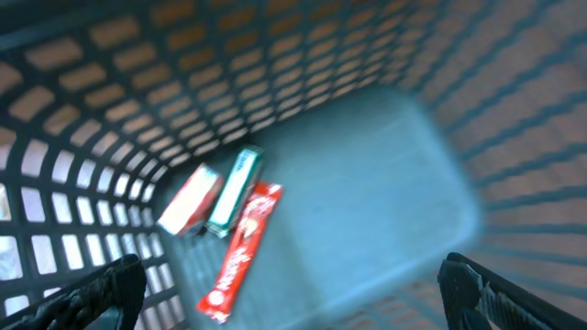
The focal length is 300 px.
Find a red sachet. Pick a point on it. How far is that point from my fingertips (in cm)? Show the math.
Where the fingertips would meet: at (291, 270), depth ≈ 9.5 cm
Red sachet: at (215, 305), depth ≈ 31.9 cm
Forward = object depth - fingertip depth = 31.9 - 9.5 = 22.4 cm
Right of the fingertips ≈ -8.5 cm
Down from the fingertips ≈ 11.7 cm
Distance = sqrt(forward^2 + right^2 + down^2) = sqrt(22.4^2 + (-8.5)^2 + 11.7^2) = 26.7 cm
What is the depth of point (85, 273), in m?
0.214
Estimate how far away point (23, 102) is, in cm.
18.5
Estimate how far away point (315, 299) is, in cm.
32.6
